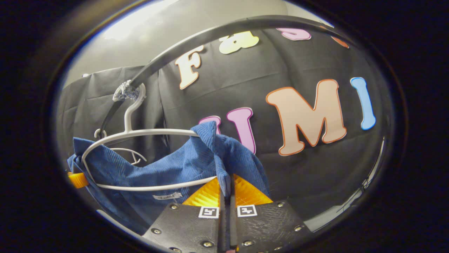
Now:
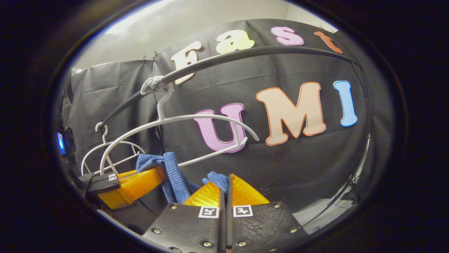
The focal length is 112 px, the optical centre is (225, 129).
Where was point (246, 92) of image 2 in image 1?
[255, 94]
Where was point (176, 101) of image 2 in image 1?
[183, 107]
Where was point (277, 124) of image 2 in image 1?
[292, 131]
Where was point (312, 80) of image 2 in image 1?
[329, 78]
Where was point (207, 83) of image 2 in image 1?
[211, 86]
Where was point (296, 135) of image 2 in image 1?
[313, 143]
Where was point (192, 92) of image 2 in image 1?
[197, 97]
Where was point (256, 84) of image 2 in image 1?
[265, 85]
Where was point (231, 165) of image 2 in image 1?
hidden
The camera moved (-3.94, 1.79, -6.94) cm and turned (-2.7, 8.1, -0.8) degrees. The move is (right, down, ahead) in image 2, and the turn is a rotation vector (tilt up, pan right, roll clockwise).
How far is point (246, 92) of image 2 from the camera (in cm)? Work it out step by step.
Match in image 1: (255, 94)
Lens distortion: too large to triangulate
Estimated depth ≈ 52.4 cm
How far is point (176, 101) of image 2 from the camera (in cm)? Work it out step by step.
Match in image 1: (183, 107)
Lens distortion: too large to triangulate
Estimated depth ≈ 67.6 cm
